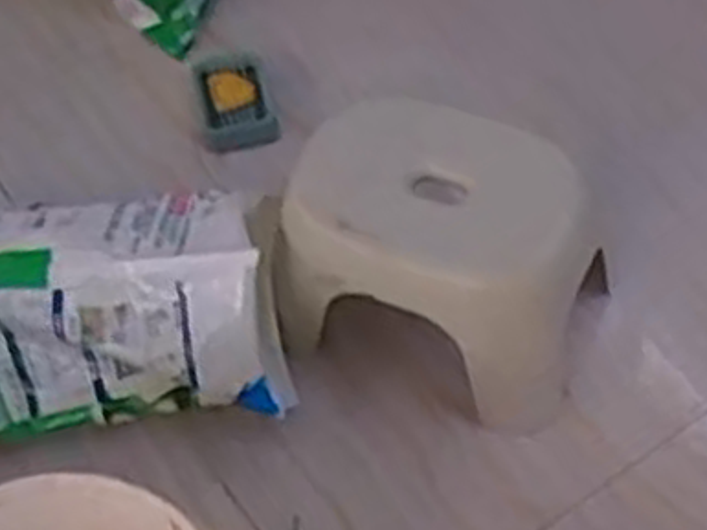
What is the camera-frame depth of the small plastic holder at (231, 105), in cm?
142.8
